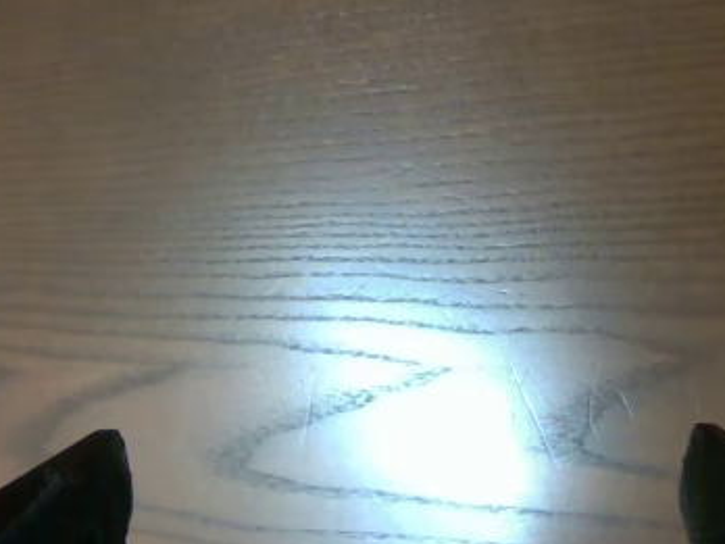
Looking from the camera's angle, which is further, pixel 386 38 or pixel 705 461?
pixel 386 38

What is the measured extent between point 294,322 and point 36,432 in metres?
0.137

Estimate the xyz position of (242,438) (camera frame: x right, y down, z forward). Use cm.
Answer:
(-4.9, 6.9, 29.0)

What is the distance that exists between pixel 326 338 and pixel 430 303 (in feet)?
0.144

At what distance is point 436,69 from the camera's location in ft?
0.727

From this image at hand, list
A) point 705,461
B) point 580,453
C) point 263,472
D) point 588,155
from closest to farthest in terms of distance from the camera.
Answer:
1. point 705,461
2. point 588,155
3. point 580,453
4. point 263,472

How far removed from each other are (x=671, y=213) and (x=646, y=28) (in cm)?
6.2

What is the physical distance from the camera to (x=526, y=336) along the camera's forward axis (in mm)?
248

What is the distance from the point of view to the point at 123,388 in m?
0.293

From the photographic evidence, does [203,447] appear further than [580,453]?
Yes

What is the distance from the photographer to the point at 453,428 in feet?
0.877

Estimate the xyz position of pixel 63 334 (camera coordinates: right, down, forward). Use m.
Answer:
(-0.124, 0.026, 0.290)

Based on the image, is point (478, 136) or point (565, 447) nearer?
point (478, 136)

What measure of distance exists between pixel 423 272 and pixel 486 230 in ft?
0.091

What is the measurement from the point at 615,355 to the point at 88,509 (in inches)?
7.84

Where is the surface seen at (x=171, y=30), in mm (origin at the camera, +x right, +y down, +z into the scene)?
(-67, -85, 236)

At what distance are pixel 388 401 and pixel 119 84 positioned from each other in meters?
0.156

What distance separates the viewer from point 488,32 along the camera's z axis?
21.4 cm

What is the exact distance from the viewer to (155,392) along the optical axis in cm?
29.1

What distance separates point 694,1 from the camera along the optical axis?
19.8 centimetres

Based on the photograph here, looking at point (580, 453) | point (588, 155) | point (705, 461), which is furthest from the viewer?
point (580, 453)

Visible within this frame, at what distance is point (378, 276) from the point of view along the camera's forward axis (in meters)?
0.252

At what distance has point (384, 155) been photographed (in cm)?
23.6
